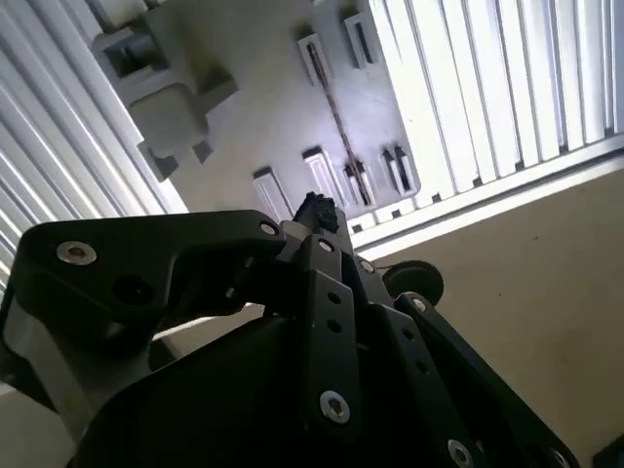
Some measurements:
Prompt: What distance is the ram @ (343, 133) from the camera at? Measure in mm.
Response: 325

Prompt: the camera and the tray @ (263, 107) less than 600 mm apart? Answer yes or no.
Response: yes

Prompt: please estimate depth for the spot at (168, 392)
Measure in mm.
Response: 60

